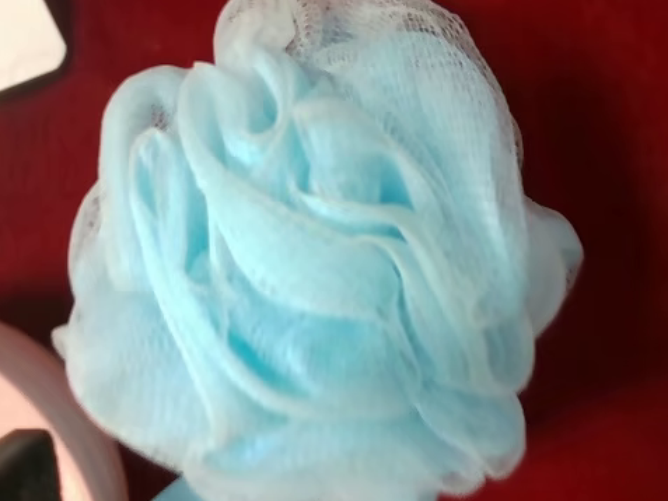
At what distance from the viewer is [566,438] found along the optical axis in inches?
11.68

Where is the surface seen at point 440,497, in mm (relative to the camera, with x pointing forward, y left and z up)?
(307, -39, -90)

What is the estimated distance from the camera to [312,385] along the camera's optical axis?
0.191m

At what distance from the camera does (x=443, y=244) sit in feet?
0.627

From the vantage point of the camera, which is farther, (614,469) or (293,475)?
(614,469)

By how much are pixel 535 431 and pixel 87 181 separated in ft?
0.588

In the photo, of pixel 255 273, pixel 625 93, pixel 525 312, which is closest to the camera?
pixel 255 273

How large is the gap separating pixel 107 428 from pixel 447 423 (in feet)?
0.269

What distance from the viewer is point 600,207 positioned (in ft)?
0.916

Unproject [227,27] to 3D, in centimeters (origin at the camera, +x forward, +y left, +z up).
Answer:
(21.5, 2.6, 5.6)

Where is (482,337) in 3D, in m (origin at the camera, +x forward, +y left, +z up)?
(0.201, -0.035, -0.021)

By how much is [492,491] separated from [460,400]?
0.109m

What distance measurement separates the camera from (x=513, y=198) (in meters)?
0.201

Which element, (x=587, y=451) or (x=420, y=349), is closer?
(x=420, y=349)

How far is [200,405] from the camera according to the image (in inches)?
7.73

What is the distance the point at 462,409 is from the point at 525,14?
132mm

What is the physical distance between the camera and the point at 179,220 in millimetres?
197

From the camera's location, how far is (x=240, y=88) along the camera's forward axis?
0.201m

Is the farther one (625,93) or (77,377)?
(625,93)

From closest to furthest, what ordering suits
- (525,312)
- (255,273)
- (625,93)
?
(255,273), (525,312), (625,93)

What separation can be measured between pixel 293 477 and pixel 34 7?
17.8 cm

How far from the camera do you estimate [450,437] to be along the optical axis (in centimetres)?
21.2

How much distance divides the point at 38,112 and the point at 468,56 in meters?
0.162
